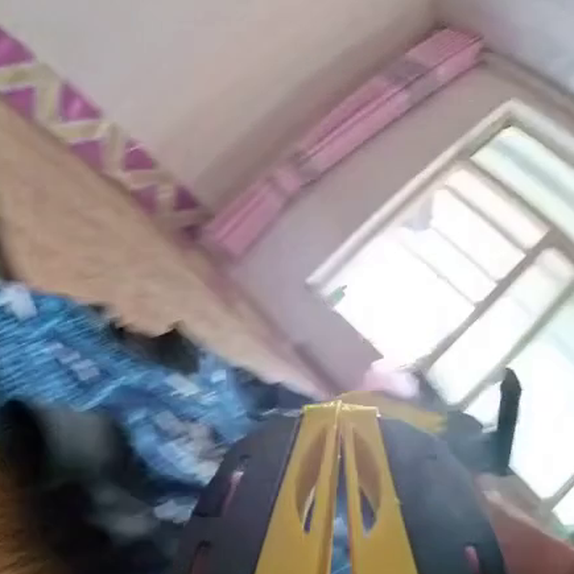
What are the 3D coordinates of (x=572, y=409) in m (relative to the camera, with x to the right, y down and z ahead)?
(1.584, 0.590, 1.590)

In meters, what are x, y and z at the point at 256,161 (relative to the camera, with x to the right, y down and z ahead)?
(-0.208, -0.817, 2.433)

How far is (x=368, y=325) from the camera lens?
2094 millimetres

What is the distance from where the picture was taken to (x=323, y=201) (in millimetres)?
2285

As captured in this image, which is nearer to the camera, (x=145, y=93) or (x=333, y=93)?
(x=145, y=93)

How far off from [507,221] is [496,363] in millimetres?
905

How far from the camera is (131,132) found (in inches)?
70.60

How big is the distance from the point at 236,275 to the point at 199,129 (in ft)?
2.858

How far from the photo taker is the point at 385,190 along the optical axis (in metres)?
2.187

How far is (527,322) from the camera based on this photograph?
1840 mm

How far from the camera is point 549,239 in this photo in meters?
1.900

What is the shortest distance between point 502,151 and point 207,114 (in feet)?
6.063

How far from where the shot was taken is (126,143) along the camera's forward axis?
1804mm

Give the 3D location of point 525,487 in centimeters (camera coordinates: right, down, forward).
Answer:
(127.6, 100.8, 150.0)

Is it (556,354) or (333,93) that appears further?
(333,93)

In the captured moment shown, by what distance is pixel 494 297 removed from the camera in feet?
6.302

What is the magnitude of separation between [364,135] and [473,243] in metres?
0.944

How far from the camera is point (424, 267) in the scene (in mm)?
2149

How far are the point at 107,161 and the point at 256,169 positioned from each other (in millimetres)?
981

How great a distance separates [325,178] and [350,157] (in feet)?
0.700
